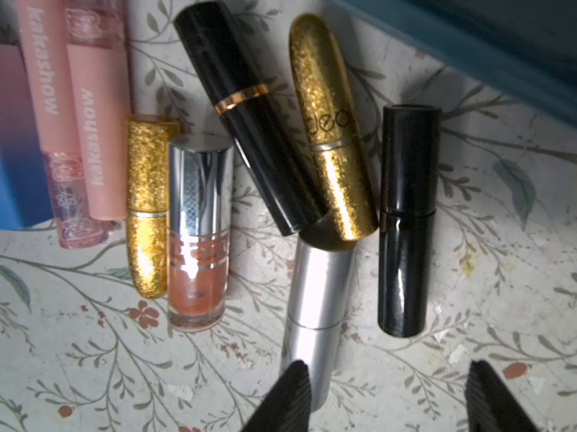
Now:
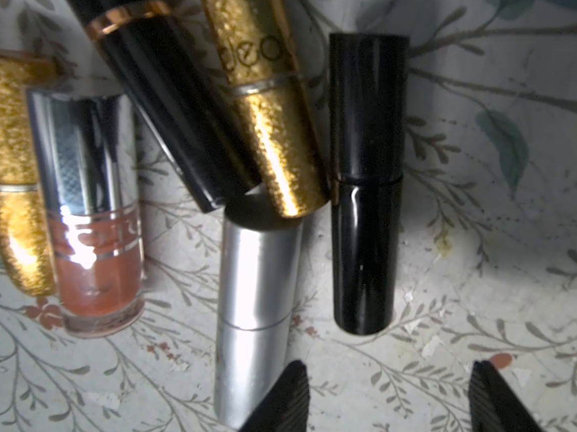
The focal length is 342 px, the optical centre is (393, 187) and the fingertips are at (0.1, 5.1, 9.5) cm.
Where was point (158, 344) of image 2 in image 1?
[230, 344]
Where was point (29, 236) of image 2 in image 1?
[152, 251]
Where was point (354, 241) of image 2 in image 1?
[396, 261]
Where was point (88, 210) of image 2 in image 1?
[199, 232]
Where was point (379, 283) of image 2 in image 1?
[414, 297]
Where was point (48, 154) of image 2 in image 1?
[178, 190]
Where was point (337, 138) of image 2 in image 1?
[387, 181]
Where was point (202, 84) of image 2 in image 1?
[287, 140]
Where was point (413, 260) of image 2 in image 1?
[442, 278]
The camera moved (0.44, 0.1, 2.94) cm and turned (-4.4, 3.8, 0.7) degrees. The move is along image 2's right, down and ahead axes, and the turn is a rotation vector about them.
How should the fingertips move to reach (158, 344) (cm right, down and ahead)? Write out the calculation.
Match in image 1: (230, 344)
Lens distortion: small
With the camera's turn undone = (230, 344) rotated by (4.4, -3.8, -0.7) degrees = (209, 320)
Shift in x = 209 − 158 = 51 px
Pixels from centre = 209 − 393 = -184 px
Depth = (focal length × move right − pixels from centre × move ahead) ÷ shift = (342 × 0.44 − (-184) × 2.94) ÷ 51 = (150.48 − (-540.96)) ÷ 51 = 691.44 ÷ 51 = 13.6 cm
Right of the camera ≈ -9.4 cm
Down from the camera ≈ 5.8 cm
Offset = (right, down, depth) − fingertips = (-9.4, 5.8, 13.6) − (0.1, 5.1, 9.5) = (-9.5, 0.7, 4.1) cm
Would closing now pinch that exact spot? no
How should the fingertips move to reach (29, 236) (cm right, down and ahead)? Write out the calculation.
Match in image 1: (152, 251)
Lens distortion: small
With the camera's turn undone = (152, 251) rotated by (4.4, -3.8, -0.7) degrees = (120, 230)
Shift in x = 120 − 29 = 91 px
Pixels from centre = 120 − 393 = -273 px
Depth = (focal length × move right − pixels from centre × move ahead) ÷ shift = (342 × 0.44 − (-273) × 2.94) ÷ 91 = (150.48 − (-802.62)) ÷ 91 = 953.1 ÷ 91 = 10.5 cm
Right of the camera = (x − centre x) × depth ÷ focal length = (29 − 393) × 10.5 ÷ 342 = -11.2 cm
Down from the camera = (y − centre y) × depth ÷ focal length = (236 − 187) × 10.5 ÷ 342 = 1.5 cm
Offset = (right, down, depth) − fingertips = (-11.2, 1.5, 10.5) − (0.1, 5.1, 9.5) = (-11.3, -3.6, 1.0) cm
Would closing now pinch that exact spot? no
